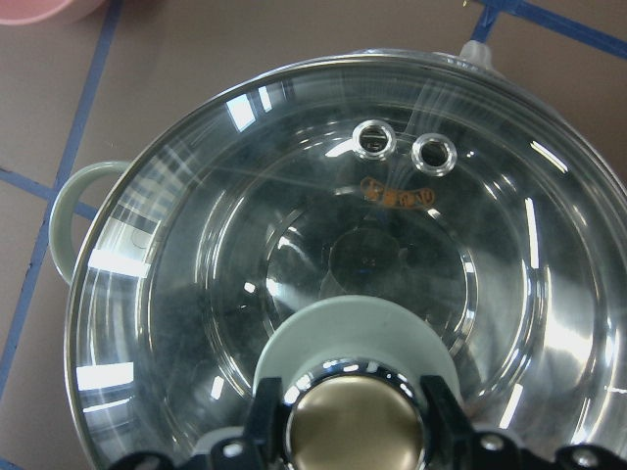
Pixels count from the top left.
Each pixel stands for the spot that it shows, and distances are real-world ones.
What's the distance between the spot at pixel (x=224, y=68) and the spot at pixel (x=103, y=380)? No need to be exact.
22 centimetres.

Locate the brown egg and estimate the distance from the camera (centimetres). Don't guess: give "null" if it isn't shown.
null

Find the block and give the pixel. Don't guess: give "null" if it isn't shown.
null

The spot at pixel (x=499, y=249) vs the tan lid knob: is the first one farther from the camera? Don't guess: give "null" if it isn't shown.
Yes.

